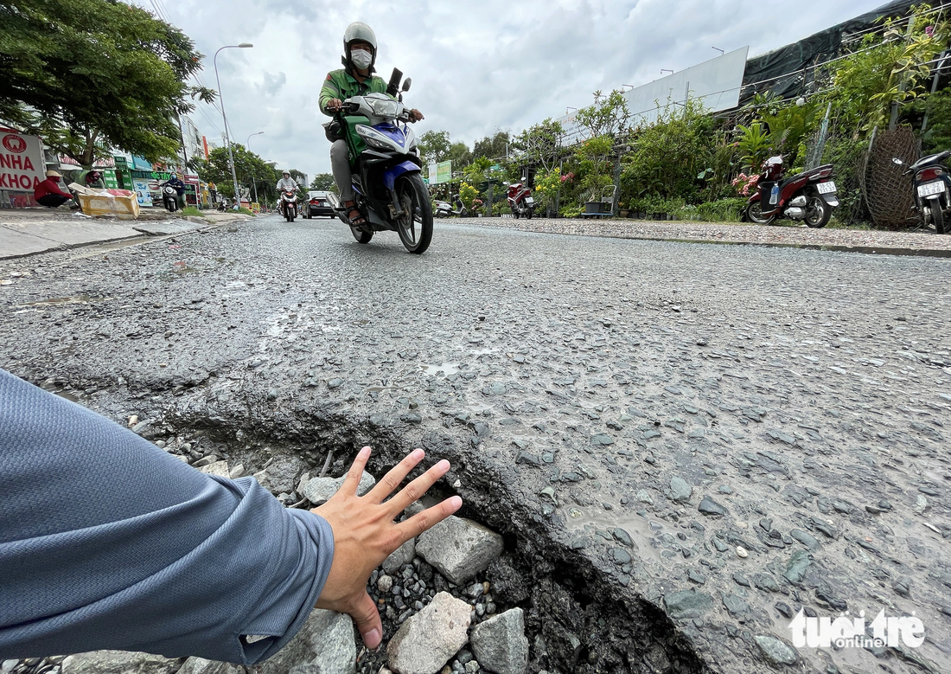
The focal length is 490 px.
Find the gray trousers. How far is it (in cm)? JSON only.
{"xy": [341, 170], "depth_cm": 411.4}
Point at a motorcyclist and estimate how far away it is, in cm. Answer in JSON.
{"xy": [345, 89], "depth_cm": 393.6}
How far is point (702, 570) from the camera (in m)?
1.198
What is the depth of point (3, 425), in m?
0.948
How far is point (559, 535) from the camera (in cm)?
126.1
